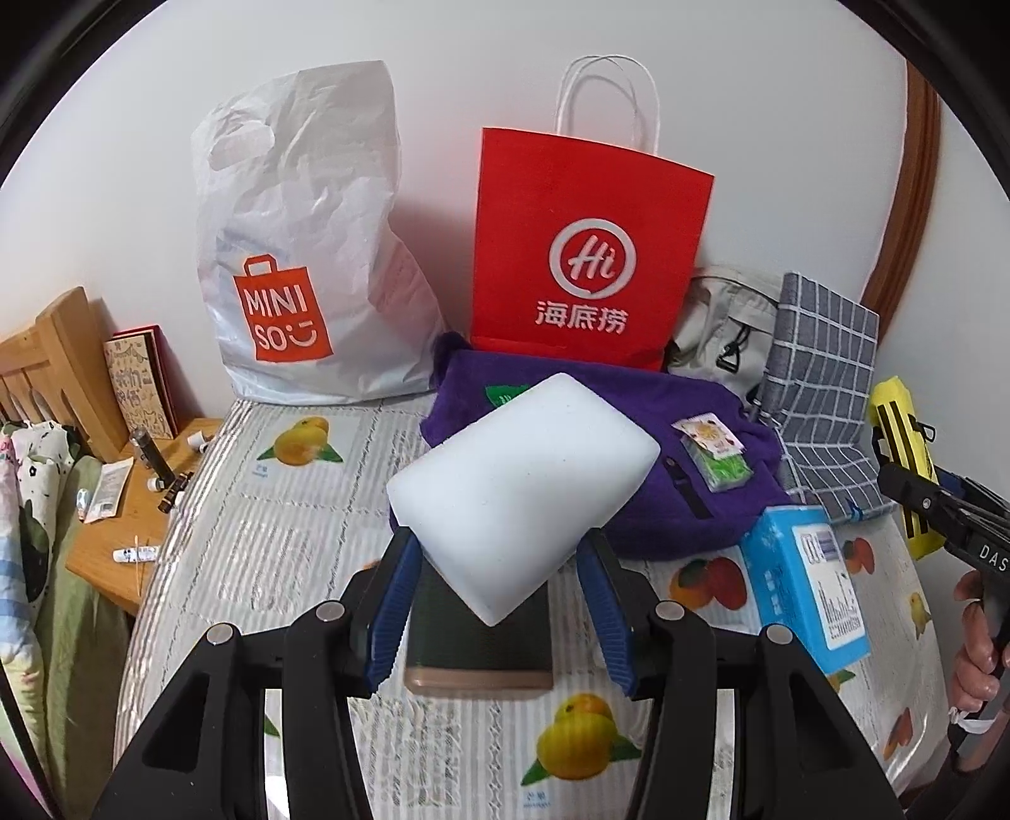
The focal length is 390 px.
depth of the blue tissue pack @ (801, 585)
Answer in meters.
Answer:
That's 0.218 meters.
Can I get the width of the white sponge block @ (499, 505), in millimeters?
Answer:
Roughly 50 millimeters.
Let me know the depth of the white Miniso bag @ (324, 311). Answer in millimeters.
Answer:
Around 278 millimeters.
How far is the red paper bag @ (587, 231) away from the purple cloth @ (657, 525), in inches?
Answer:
Best guess: 10.5 inches.
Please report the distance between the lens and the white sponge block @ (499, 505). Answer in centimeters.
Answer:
The depth is 11.2 centimeters.
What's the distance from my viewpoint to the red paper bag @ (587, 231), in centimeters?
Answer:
Around 31.8 centimeters.
